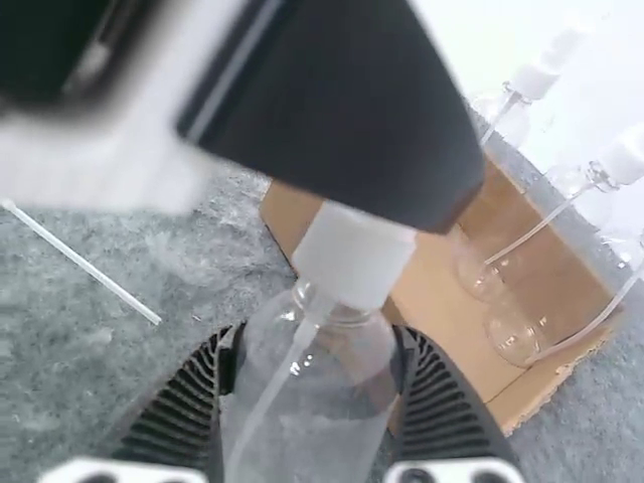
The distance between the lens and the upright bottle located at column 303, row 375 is 4.2 inches.
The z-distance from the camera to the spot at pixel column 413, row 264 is 11.7 inches.
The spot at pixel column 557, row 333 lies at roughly 11.7 inches from the camera.
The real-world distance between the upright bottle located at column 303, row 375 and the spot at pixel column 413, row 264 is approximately 7.8 inches.
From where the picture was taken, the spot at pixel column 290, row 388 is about 4.2 inches away.
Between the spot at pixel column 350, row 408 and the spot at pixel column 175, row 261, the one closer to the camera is the spot at pixel column 350, row 408.
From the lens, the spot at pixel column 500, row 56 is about 17.9 inches away.
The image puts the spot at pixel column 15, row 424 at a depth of 6.3 inches.
